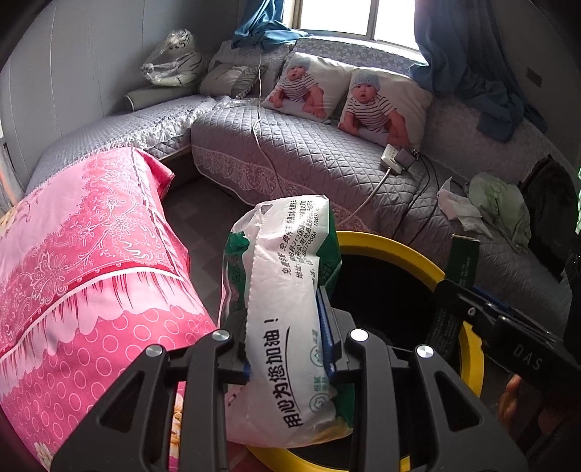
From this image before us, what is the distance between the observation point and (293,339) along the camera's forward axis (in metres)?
0.079

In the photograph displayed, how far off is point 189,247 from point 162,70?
1369 mm

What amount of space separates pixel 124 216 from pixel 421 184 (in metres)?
0.729

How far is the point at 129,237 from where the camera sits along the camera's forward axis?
196 mm

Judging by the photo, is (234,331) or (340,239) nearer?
(234,331)

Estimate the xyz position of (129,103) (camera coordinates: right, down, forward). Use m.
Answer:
(-1.146, -0.933, 1.053)

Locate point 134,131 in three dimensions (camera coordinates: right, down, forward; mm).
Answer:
(-719, -477, 755)

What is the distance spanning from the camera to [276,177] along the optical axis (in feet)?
2.320

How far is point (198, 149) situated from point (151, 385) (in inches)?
42.03

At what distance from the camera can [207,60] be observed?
1.324 m

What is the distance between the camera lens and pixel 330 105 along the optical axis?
90.4 centimetres

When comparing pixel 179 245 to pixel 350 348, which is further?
pixel 179 245

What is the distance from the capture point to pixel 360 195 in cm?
54.9

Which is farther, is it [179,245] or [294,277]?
[179,245]

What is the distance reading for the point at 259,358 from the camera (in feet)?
0.241

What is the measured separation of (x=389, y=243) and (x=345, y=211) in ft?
1.137

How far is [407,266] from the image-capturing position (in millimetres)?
244

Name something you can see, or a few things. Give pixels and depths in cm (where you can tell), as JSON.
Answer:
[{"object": "round yellow-rimmed trash bin", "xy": [396, 251], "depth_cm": 24.7}, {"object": "pink floral quilt", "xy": [91, 272]}]
